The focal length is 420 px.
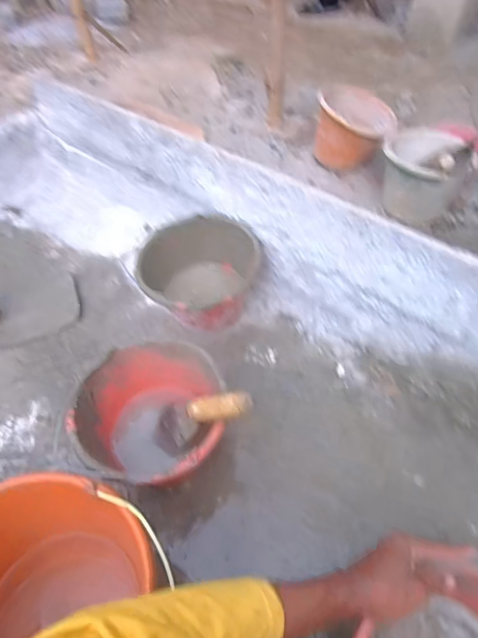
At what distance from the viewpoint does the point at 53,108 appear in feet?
4.081

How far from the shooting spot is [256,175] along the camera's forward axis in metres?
0.817

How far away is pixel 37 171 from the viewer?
52.28 inches

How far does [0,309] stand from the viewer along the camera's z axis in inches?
41.35

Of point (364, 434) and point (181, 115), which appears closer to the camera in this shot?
point (364, 434)

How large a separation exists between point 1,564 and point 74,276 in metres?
0.673

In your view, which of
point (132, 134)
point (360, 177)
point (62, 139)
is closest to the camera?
point (132, 134)

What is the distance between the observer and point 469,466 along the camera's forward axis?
712 mm

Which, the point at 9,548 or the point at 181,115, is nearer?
the point at 9,548

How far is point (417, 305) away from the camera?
0.714m

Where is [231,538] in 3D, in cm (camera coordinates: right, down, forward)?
(-1.3, 35.1, 67.1)

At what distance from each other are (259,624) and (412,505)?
0.410m

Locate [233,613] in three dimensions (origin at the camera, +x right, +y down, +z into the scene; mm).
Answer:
(-5, 255, 362)

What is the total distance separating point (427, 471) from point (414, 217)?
35.29 inches

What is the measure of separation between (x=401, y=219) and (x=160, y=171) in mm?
809

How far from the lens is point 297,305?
0.927 m

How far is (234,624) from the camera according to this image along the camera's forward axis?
356 millimetres

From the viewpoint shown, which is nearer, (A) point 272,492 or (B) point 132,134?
(A) point 272,492

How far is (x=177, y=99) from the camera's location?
2.122m

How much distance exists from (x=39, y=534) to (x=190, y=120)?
5.961 ft

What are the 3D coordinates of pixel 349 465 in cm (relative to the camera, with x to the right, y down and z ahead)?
(19.4, 25.6, 73.3)

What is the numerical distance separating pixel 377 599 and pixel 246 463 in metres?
0.341

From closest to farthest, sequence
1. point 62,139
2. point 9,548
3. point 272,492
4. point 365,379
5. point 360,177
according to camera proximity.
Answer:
1. point 9,548
2. point 272,492
3. point 365,379
4. point 62,139
5. point 360,177
